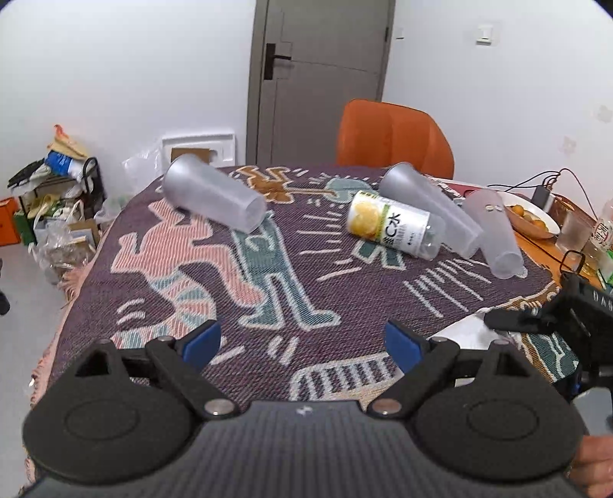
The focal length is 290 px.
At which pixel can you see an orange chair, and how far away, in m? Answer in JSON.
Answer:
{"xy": [394, 134], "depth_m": 0.894}

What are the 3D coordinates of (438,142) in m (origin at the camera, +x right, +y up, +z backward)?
(0.483, 0.405, -0.882)

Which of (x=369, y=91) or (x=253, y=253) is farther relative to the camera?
(x=369, y=91)

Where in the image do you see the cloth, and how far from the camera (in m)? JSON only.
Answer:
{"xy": [267, 290], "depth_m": 0.295}

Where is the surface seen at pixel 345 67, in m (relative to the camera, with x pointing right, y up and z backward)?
(0.262, 1.178, -1.492)

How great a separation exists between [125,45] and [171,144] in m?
0.73

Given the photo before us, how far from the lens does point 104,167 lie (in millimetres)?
1441

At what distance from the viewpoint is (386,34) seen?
1385 millimetres

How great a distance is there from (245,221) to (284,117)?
1.49 m

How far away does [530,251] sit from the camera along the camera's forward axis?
455mm

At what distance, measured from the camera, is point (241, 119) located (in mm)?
1569

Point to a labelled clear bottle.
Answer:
(394, 224)

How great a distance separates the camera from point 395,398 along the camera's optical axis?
6.2 cm

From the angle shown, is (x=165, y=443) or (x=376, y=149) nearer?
(x=165, y=443)

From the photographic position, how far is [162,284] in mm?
283

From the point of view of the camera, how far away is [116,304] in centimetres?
24.8

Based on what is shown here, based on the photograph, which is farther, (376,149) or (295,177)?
(376,149)

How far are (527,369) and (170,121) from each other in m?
1.83

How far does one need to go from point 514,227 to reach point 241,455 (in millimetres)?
706

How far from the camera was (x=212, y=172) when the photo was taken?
0.38 metres
